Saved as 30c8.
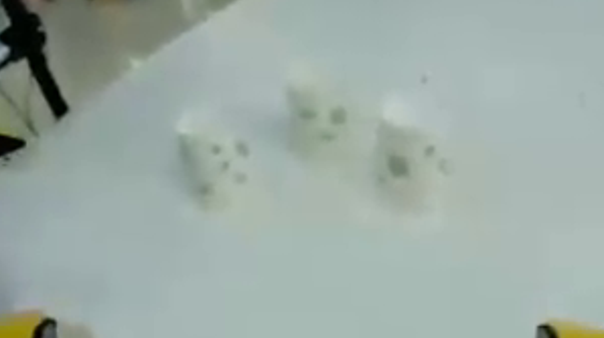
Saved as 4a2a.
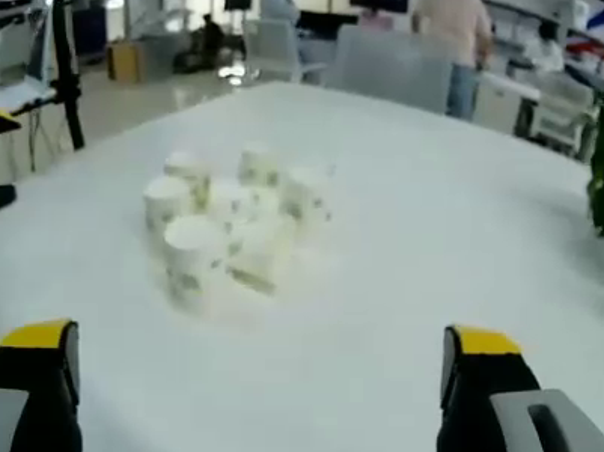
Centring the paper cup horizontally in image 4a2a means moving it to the right.
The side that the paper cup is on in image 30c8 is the right.
